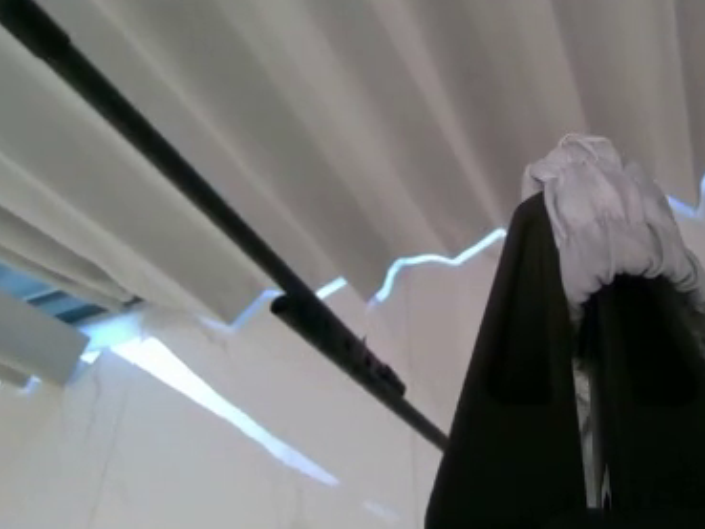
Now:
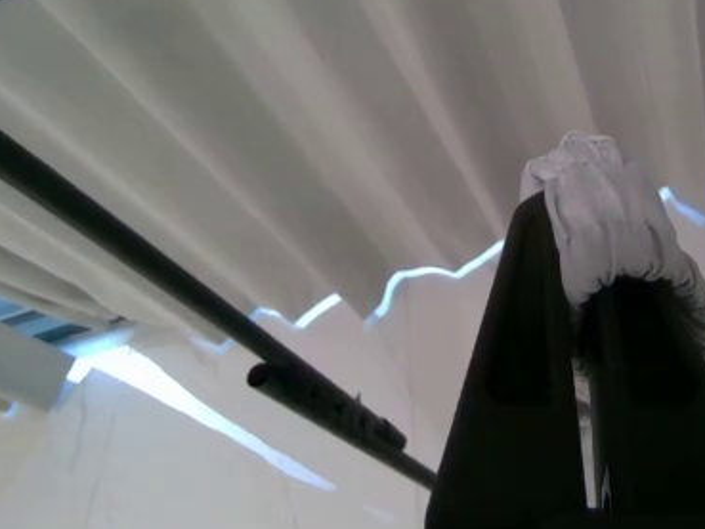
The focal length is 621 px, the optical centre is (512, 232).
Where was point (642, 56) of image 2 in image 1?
[628, 53]
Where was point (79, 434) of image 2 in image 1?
[93, 409]
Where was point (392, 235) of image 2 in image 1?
[394, 223]
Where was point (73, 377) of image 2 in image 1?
[87, 357]
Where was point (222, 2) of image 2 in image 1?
out of view
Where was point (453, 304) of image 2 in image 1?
[452, 292]
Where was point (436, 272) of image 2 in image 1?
[436, 259]
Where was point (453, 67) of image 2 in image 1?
[454, 60]
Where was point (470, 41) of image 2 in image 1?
[470, 35]
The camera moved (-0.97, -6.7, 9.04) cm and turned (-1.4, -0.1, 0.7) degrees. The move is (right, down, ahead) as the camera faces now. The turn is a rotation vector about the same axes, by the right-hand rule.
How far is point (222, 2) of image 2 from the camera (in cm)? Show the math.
Match in image 1: out of view, so can't triangulate
Depth by eye ≈ 89.0 cm
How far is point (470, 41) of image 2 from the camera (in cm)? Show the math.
Match in image 1: (470, 35)
Lens distortion: small
Without the rotation = (470, 35) rotated by (1.4, 0.1, -0.7) degrees = (468, 19)
Disparity in y = 19 - 41 = -22 px
Pixels from centre = 19 - 232 = -213 px
Depth = (focal length · move down - pixels from centre · move ahead) / disparity = (621 · (-6.7) - (-213) · 9.04) / (-22) = (-4160.7 - (-1925.52)) / (-22) = -2235.18 / (-22) = 101.6 cm
